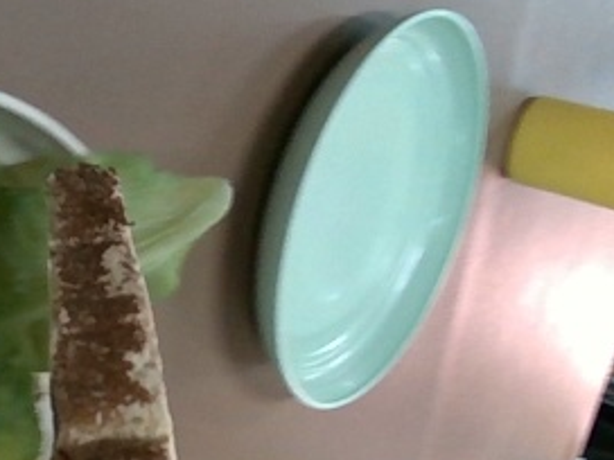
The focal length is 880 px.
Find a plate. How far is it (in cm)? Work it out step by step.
Pixel: (378, 174)
Edge pixels: (303, 400), (433, 11)
Apparent span = sqrt((433 - 303)**2 + (400 - 11)**2) = 410 px
True span ~ 18.8 cm
Depth = focal length * true span / apparent span = 880 * 18.8 / 410 = 40.4 cm
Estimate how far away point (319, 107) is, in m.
0.359
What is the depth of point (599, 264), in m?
1.016
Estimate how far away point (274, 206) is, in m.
0.363
